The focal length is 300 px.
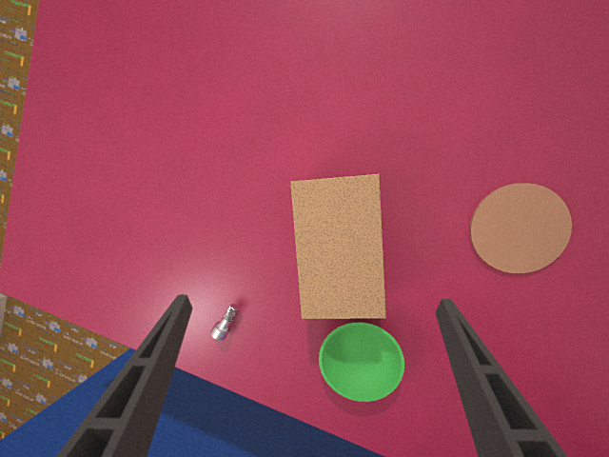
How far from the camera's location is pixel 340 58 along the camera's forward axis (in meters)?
0.29

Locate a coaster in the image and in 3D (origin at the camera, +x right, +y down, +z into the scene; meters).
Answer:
(520, 228), at (0.203, 0.000, 0.283)

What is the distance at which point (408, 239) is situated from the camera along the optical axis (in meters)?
0.30

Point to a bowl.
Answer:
(362,362)

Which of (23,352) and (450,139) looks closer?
(450,139)

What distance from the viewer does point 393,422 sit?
0.33 m

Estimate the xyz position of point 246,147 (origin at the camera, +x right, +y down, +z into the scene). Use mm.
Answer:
(-61, -86, 319)

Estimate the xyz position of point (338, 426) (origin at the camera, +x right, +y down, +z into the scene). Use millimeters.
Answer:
(38, 224, 343)

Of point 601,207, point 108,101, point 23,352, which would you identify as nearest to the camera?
point 601,207

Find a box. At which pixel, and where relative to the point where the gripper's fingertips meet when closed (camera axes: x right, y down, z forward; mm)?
(339,248), offset (27, -12, 147)

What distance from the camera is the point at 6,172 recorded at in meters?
1.42

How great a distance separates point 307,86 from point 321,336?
0.864 feet

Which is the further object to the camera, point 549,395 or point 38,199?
point 38,199

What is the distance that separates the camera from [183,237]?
0.34 metres

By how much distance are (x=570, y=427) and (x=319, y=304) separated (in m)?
0.29

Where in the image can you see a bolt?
[225,323]

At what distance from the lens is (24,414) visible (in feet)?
5.22

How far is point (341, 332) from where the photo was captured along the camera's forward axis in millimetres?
318

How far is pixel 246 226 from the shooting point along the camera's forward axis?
0.33 meters

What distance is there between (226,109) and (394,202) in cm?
19.9

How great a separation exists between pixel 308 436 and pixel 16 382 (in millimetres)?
1775
